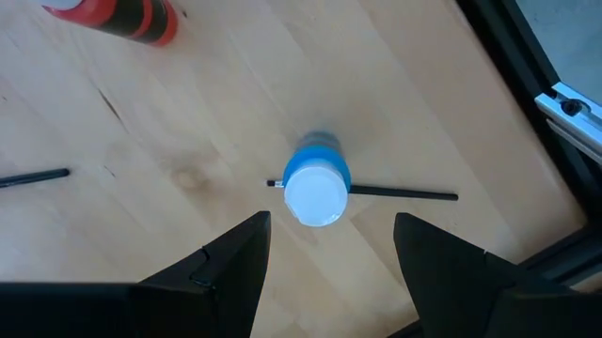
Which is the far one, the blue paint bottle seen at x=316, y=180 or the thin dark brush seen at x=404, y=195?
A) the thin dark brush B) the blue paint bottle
A)
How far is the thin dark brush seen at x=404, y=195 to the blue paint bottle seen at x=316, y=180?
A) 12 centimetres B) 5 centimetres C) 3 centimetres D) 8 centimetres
A)
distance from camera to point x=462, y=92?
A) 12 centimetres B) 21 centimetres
B)
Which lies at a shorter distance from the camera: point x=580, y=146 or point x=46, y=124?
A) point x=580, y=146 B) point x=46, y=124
A)
